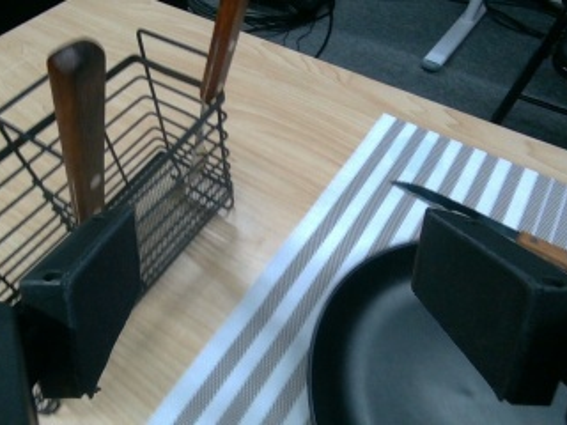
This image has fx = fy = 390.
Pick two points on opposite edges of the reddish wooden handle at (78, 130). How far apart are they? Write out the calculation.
Actual span: about 1.5 cm
Edges: (59, 132), (103, 129)
Apparent span = sqrt((103 - 59)^2 + (132 - 129)^2) = 44 px
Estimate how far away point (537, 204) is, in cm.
32.9
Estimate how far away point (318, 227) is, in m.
0.327
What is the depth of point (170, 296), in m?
0.297
